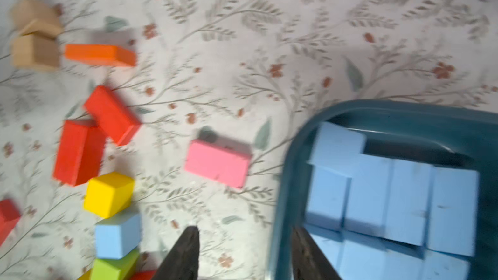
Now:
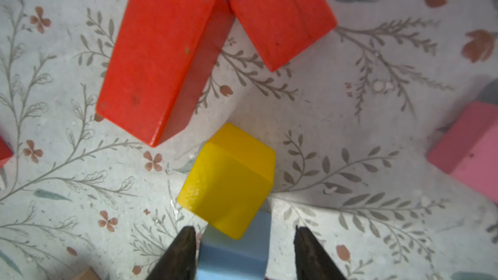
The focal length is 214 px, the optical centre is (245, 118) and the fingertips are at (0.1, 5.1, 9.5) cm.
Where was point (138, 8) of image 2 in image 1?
[64, 137]
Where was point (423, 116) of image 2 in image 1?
[184, 149]
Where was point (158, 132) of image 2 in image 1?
[75, 180]
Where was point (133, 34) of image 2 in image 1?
[64, 146]
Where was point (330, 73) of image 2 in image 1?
[147, 140]
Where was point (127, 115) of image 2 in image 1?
[64, 176]
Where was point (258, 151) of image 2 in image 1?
[121, 179]
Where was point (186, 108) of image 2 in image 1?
[90, 168]
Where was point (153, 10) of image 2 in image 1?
[68, 137]
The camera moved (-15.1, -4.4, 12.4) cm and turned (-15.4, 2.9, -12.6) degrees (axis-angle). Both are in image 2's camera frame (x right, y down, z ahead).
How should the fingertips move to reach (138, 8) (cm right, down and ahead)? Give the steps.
Same point in image 1: (64, 137)
Lens distortion: small
With the camera's turn undone = (64, 137) rotated by (15.4, -2.9, 12.6) degrees = (44, 34)
Parallax in x = 44 − 138 = -94 px
Pixels from centre = 44 − 245 = -201 px
Depth = (focal length × move right − pixels from centre × move ahead) / parallax = (214 × (-15.1) − (-201) × 12.4) / (-94) = (-3231.4 − (-2492.4)) / (-94) = -739 / (-94) = 7.9 cm
Right of the camera ≈ -3.9 cm
Down from the camera ≈ -3.8 cm
Offset = (right, down, depth) − fingertips = (-3.9, -3.8, 7.9) − (0.1, 5.1, 9.5) = (-4.0, -8.9, -1.6) cm
Between the fingers? no
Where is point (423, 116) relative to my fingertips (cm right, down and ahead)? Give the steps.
Same point in image 1: (184, 149)
Lens distortion: small
With the camera's turn undone = (184, 149) rotated by (15.4, -2.9, 12.6) degrees = (173, 76)
Parallax in x = 173 − 423 = -250 px
Pixels from centre = 173 − 245 = -72 px
Depth = (focal length × move right − pixels from centre × move ahead) / parallax = (214 × (-15.1) − (-72) × 12.4) / (-250) = (-3231.4 − (-892.8)) / (-250) = -2338.6 / (-250) = 9.4 cm
Right of the camera = (x − centre x) × depth / focal length = (423 − 245) × 9.4 / 214 = 7.8 cm
Down from the camera = (y − centre y) × depth / focal length = (116 − 118) × 9.4 / 214 = -0.1 cm
Offset = (right, down, depth) − fingertips = (7.8, -0.1, 9.4) − (0.1, 5.1, 9.5) = (7.7, -5.2, -0.1) cm
Between the fingers? no
